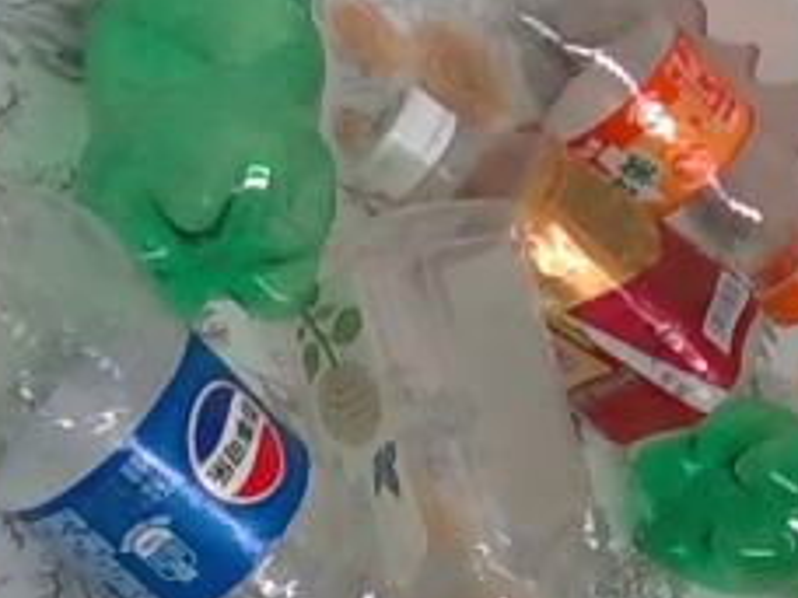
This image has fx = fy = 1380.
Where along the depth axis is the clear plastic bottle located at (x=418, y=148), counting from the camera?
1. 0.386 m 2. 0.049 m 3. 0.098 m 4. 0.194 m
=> 1
